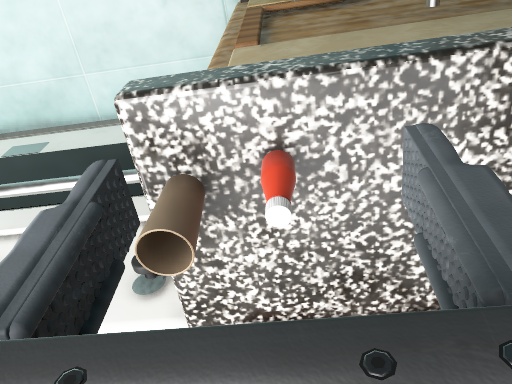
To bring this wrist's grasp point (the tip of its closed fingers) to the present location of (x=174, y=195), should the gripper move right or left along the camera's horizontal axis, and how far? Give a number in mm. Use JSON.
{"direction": "left", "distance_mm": 85}

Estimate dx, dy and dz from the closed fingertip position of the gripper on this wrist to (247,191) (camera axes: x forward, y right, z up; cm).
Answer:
(34.6, -1.2, -0.4)

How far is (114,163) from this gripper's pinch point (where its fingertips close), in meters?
0.05

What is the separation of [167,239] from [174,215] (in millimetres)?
55

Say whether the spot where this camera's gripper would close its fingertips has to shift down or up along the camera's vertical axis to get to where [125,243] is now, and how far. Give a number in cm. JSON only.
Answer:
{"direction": "down", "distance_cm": 2.2}

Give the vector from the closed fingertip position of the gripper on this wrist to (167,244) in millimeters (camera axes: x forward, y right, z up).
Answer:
(303, -93, -59)

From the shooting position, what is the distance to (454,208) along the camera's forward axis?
0.332ft

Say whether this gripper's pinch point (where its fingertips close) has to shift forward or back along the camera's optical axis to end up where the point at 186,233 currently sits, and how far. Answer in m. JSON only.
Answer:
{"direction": "forward", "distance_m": 0.252}

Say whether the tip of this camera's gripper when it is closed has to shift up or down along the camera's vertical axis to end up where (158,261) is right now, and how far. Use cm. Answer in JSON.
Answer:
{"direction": "down", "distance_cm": 7.3}

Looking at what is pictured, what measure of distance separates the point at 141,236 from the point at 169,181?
99mm

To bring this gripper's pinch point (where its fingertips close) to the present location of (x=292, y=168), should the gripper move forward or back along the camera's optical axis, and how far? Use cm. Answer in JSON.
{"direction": "forward", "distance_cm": 29.4}

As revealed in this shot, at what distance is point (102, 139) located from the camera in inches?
49.31

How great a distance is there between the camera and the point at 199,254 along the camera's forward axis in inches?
21.73

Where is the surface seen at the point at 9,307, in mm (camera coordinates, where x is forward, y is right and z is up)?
(94, -53, -25)

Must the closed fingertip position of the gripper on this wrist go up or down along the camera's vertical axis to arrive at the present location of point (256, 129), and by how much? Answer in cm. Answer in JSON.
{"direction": "up", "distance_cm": 6.0}

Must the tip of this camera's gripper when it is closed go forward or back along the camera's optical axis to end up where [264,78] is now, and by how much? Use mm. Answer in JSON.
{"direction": "forward", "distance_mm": 280}

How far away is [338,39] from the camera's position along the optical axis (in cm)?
62.0

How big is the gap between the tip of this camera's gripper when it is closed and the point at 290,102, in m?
0.30

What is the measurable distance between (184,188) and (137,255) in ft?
0.29

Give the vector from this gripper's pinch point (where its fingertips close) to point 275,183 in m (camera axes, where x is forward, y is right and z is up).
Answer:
(0.266, 0.017, 0.003)
